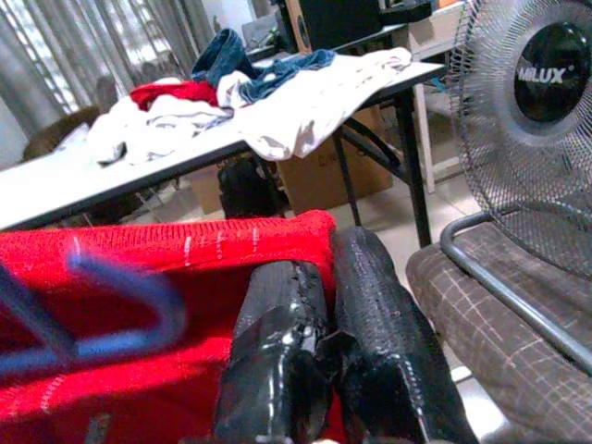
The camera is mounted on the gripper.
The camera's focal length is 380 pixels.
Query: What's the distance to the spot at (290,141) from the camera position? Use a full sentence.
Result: Along the camera's viewing axis, the spot at (290,141) is 63.9cm out.
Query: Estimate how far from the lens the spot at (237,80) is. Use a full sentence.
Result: Judging by eye, the spot at (237,80) is 80.0cm from the camera.
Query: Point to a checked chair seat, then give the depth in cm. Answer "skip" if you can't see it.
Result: (499,314), 53.3cm
